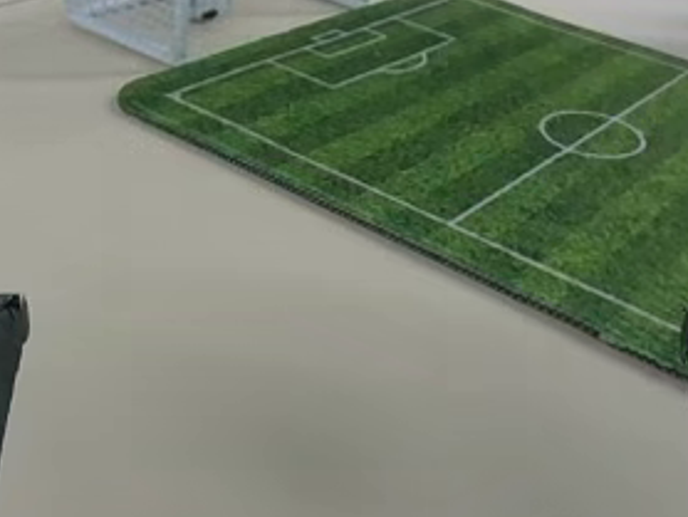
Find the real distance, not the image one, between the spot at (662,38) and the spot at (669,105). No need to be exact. Approximately 0.07 m
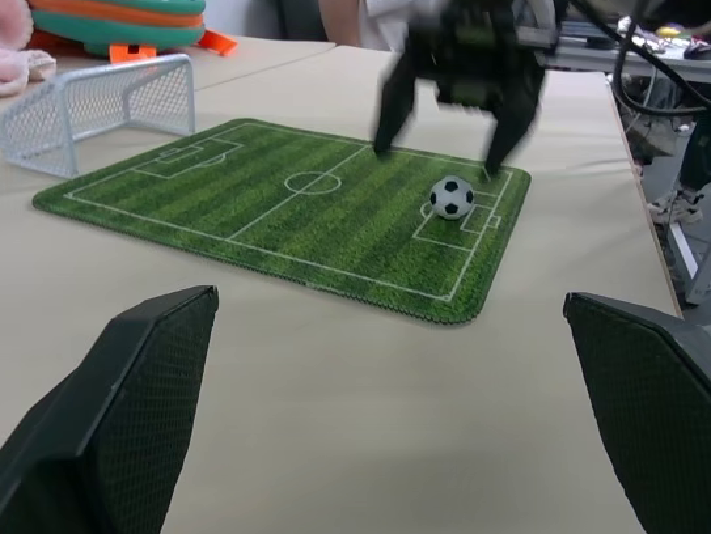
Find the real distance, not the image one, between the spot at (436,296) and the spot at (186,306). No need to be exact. Approximately 0.13 m
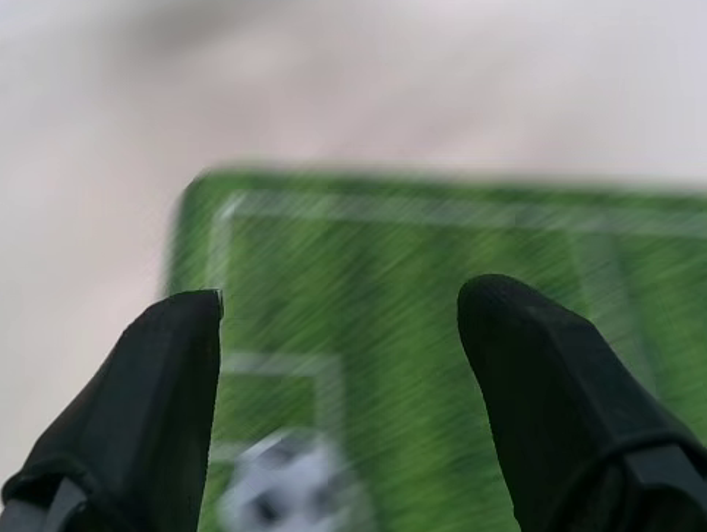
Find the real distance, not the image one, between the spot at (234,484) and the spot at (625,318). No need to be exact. Approximately 0.11 m
